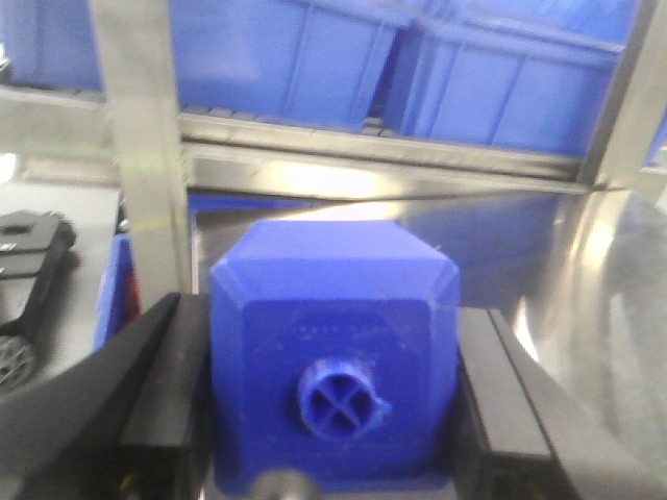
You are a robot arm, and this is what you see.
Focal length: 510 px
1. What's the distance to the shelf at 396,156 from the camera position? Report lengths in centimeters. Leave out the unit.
64.9
